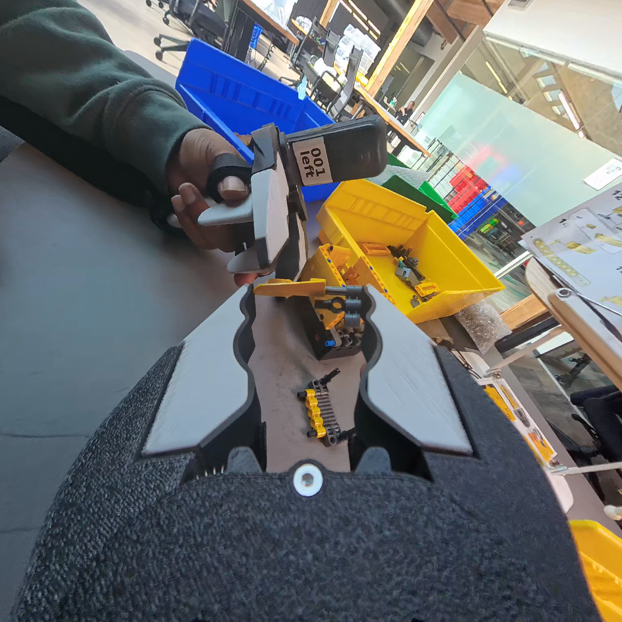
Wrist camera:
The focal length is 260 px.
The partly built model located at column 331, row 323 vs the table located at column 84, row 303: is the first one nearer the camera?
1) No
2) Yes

1)

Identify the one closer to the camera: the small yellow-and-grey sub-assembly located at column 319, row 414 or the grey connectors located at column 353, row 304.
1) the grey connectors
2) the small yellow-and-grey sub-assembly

1)

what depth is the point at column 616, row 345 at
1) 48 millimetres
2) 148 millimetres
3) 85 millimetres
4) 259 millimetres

4)

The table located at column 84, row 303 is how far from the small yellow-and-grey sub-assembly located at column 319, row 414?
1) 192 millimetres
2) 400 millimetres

1)

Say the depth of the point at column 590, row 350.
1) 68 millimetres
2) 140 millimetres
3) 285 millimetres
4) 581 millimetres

3)

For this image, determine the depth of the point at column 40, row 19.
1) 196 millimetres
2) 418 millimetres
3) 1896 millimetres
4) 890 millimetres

1)

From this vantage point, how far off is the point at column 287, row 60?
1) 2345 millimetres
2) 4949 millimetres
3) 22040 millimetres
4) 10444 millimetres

2)

